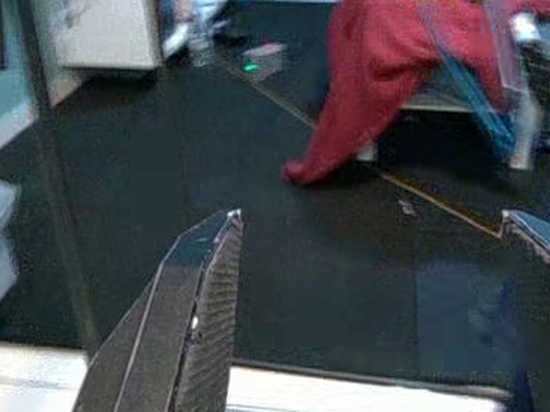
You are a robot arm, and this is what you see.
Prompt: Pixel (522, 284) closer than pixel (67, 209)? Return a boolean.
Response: true

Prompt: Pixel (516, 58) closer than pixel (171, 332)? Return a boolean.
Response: false

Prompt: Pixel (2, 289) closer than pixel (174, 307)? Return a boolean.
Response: false

